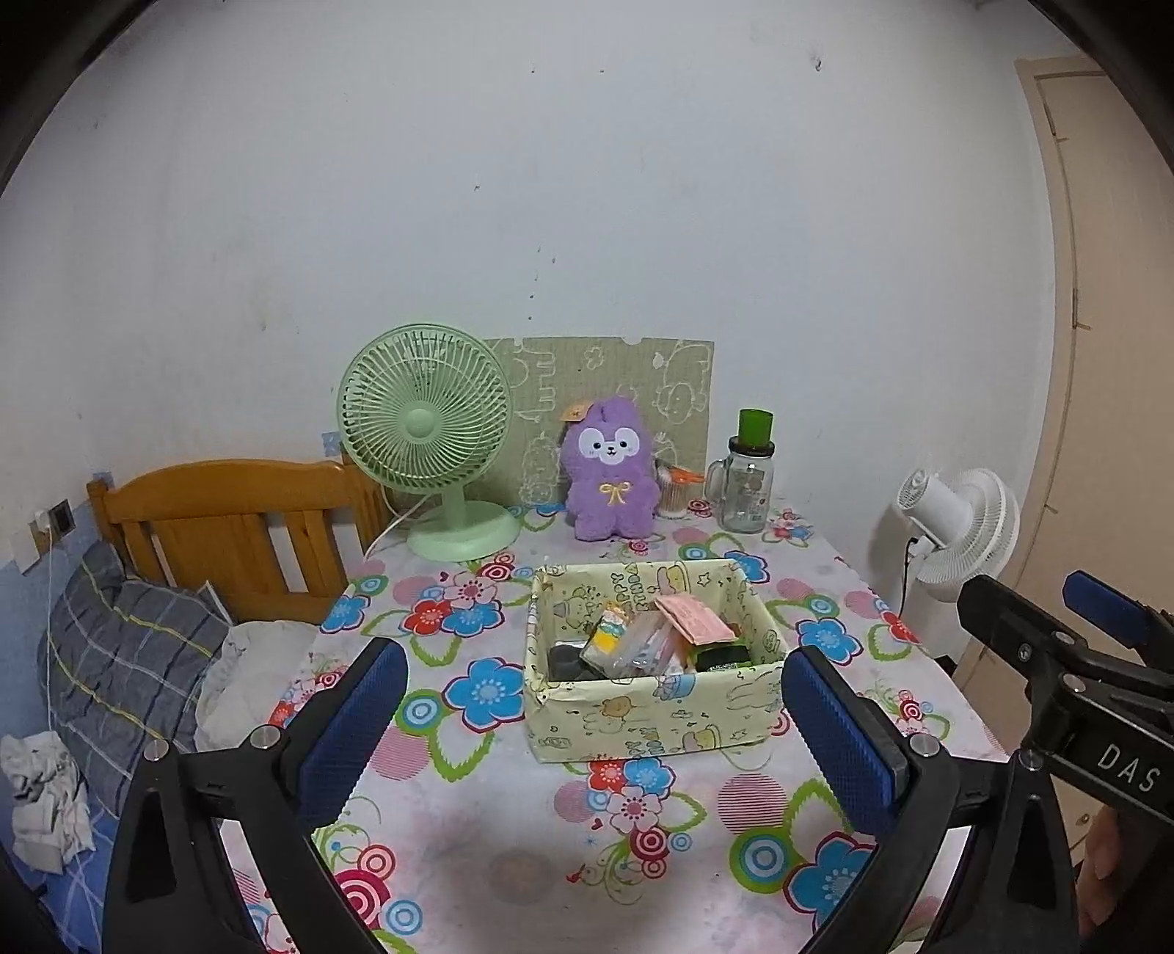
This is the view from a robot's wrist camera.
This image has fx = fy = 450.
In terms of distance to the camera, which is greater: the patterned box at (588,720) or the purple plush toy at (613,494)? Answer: Ranking the patterned box at (588,720) and the purple plush toy at (613,494) by depth, the farther comes out as the purple plush toy.
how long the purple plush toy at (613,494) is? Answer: Along its longest axis, the purple plush toy at (613,494) measures 209 mm.
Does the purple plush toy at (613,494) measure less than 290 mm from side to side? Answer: yes
